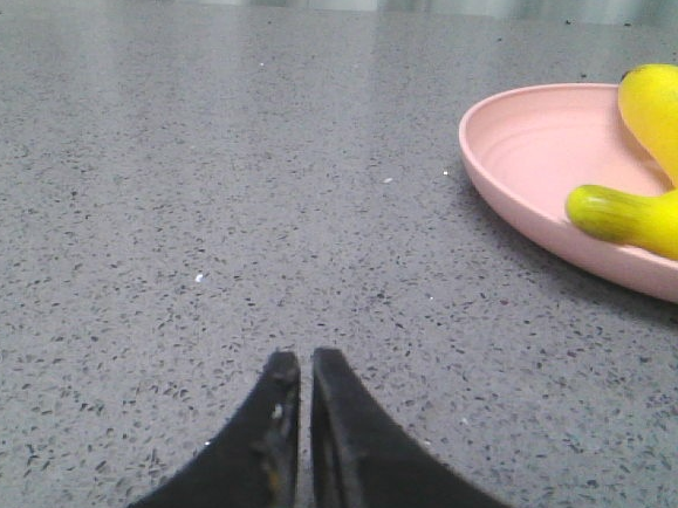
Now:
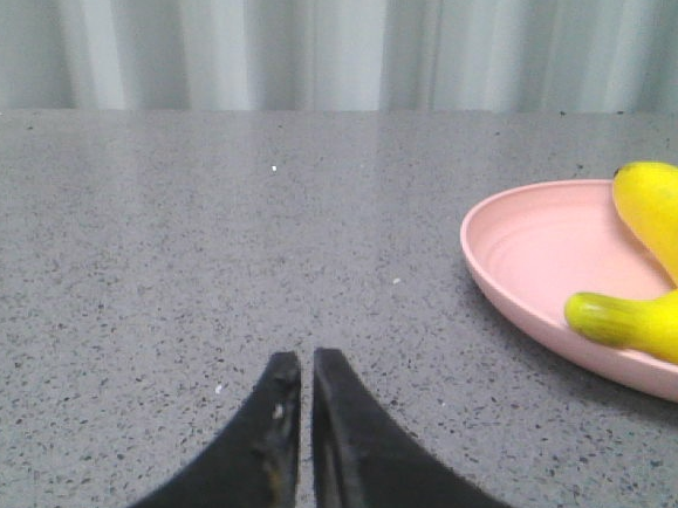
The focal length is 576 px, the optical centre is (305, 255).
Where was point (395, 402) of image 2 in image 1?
[381, 295]
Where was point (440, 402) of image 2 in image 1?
[428, 296]
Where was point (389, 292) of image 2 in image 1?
[380, 190]
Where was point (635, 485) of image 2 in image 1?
[622, 378]
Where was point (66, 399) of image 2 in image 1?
[36, 282]
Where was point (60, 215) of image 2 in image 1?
[30, 102]
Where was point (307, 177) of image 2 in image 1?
[297, 75]
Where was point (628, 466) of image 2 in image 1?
[616, 361]
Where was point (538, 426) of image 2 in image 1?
[526, 322]
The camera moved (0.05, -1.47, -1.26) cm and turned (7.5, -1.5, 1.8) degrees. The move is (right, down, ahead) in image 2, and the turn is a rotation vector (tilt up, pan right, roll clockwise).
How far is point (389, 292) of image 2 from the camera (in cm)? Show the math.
In image 1: (380, 190)
Lens distortion: small
Corrected for the turn = (380, 190) rotated by (-7.5, 1.5, -1.8) degrees = (394, 263)
Disparity in y = 263 - 292 = -29 px
Pixels from centre = 263 - 255 = 8 px
Depth = (focal length * move down - pixels from centre * move ahead) / disparity = (576 * (-1.47) - 8 * (-1.26)) / (-29) = (-846.72 - (-10.08)) / (-29) = -836.64 / (-29) = 28.8 cm
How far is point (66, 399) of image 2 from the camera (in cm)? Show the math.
In image 1: (36, 282)
Lens distortion: small
Corrected for the turn = (36, 282) rotated by (-7.5, 1.5, -1.8) degrees = (52, 366)
Disparity in y = 366 - 399 = -33 px
Pixels from centre = 366 - 255 = 111 px
Depth = (focal length * move down - pixels from centre * move ahead) / disparity = (576 * (-1.47) - 111 * (-1.26)) / (-33) = (-846.72 - (-139.86)) / (-33) = -706.86 / (-33) = 21.4 cm
